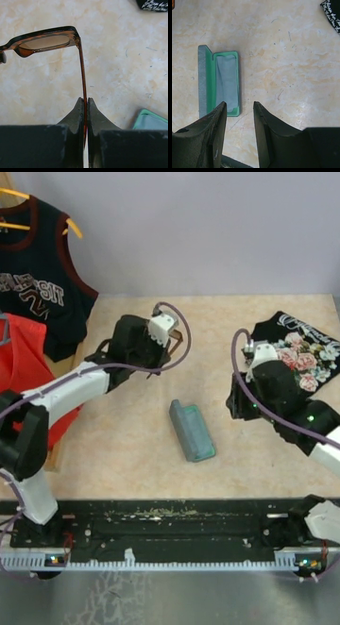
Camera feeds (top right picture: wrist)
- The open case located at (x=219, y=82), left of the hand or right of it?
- left
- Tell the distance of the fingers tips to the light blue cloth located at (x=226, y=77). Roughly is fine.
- 21 cm
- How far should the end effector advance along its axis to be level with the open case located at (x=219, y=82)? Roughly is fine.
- 15 cm
